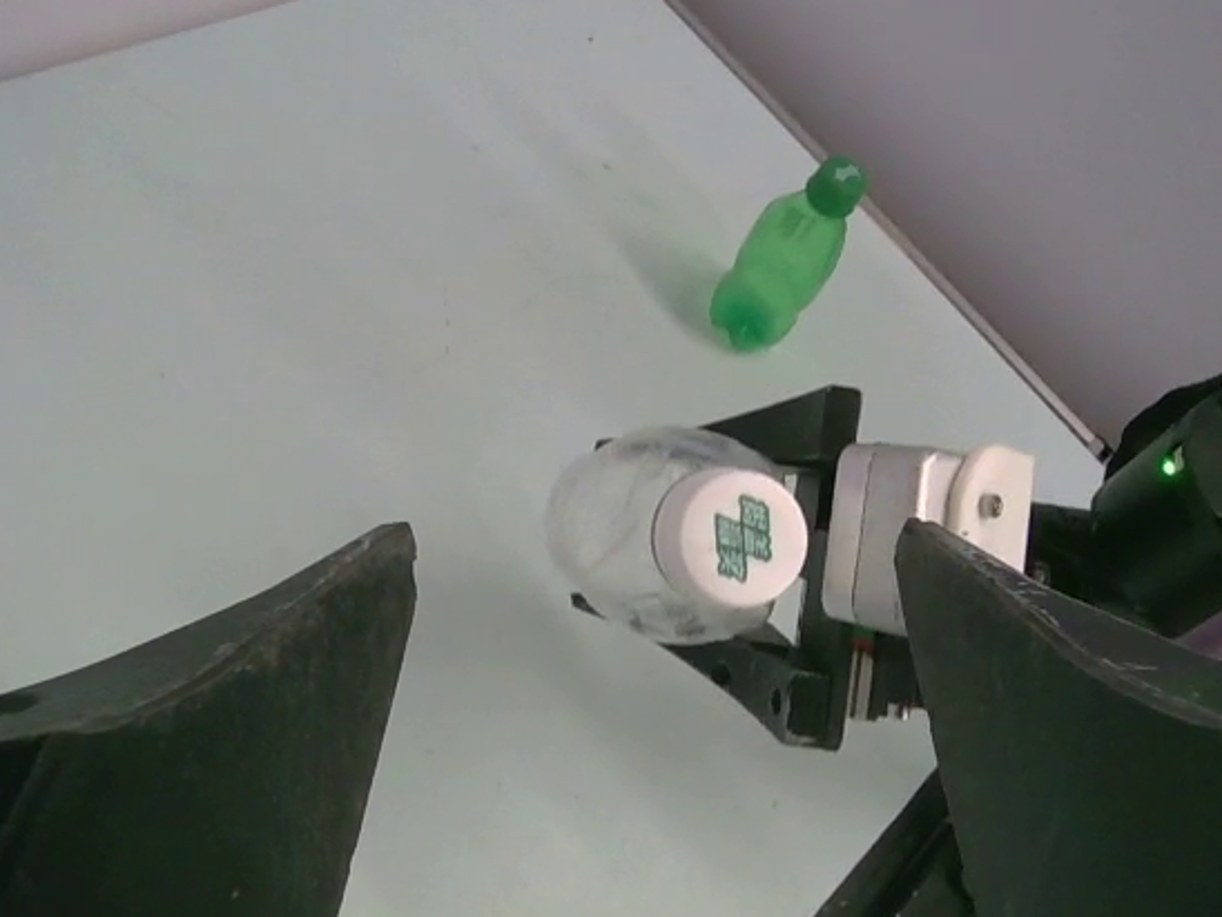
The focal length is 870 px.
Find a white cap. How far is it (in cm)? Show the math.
Location: (730, 527)
Edges: (654, 538), (806, 538)
Size in pixels = 806 - 654 = 152 px
True size ~ 3.3 cm
Distance from the camera = focal length * true size / size in pixels = 870 * 3.3 / 152 = 18.9 cm
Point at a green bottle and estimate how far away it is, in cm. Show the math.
Location: (788, 253)
Edges: (753, 230), (829, 276)
Size in pixels = sqrt((829 - 753)**2 + (276 - 230)**2) = 89 px
True size ~ 5.7 cm
Distance from the camera = focal length * true size / size in pixels = 870 * 5.7 / 89 = 55.7 cm
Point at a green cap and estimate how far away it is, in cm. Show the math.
Location: (839, 181)
Edges: (817, 211), (855, 164)
Size in pixels = sqrt((855 - 817)**2 + (211 - 164)**2) = 60 px
True size ~ 3.3 cm
Distance from the camera = focal length * true size / size in pixels = 870 * 3.3 / 60 = 47.9 cm
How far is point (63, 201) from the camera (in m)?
0.522
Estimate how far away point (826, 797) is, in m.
0.504
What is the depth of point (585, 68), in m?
0.702
